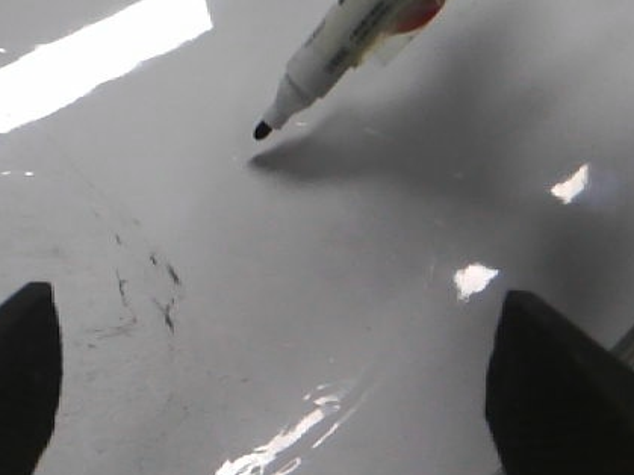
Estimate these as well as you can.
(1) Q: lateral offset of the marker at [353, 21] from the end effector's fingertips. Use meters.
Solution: Right: 0.023m
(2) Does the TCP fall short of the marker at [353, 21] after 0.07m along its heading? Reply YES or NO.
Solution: YES
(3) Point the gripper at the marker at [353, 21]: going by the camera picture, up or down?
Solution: Up
